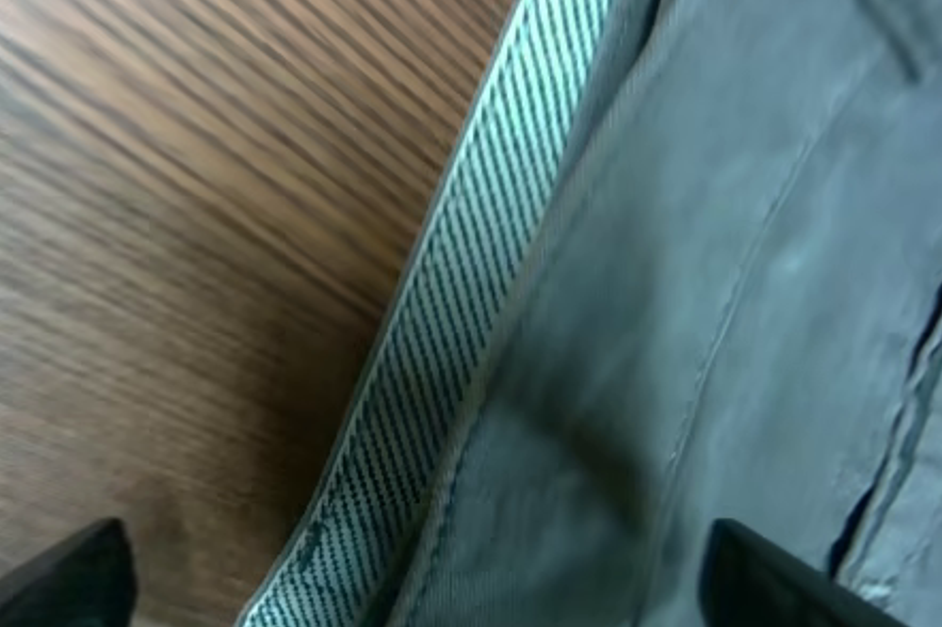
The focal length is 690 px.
Gripper vs the pale striped inner waistband near (465, 288) in the camera picture: move up or move down to point straight at it? Answer: up
The slit pocket near (934, 350): still ahead of the fingertips after they advance 4 cm in the direction they face? Yes or no? Answer: yes
Determine the left-right offset of the pale striped inner waistband near (465, 288) from the fingertips. I need it in cm. Positive means right. Answer: 0.8
How far do I need to slide sideways to line up with the slit pocket near (934, 350), in cm? Use signs: + is right. Answer: 13.0
